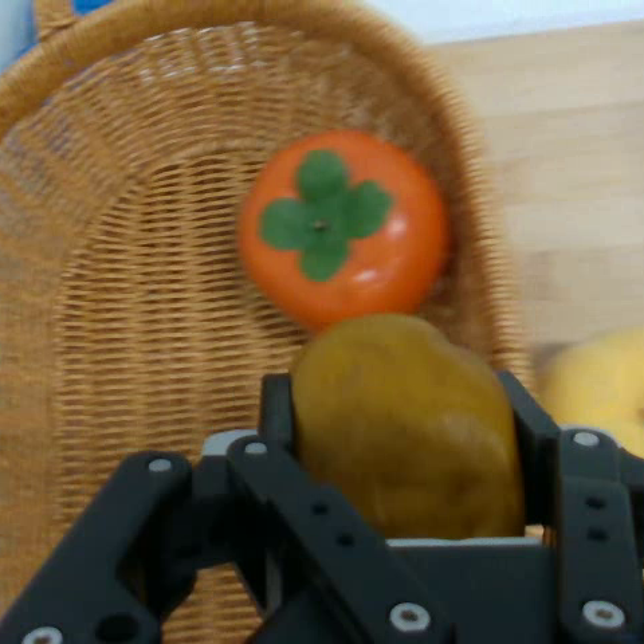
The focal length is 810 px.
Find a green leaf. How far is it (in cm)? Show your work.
Position in the image: (324, 173)
Endpoints: (296, 183), (343, 164)
Size in the image = √((343 - 296)² + (183 - 164)²) = 51 px
Actual size ≈ 2.0 cm
Distance = focal length · actual size / size in the image = 810 · 2.0 / 51 = 31.8 cm
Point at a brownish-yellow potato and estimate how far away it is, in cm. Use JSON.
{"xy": [404, 415], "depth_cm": 15.8}
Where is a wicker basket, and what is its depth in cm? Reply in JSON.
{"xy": [78, 321], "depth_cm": 41.3}
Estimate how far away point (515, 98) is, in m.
0.398
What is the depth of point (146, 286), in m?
0.410
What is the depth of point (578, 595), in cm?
9.6
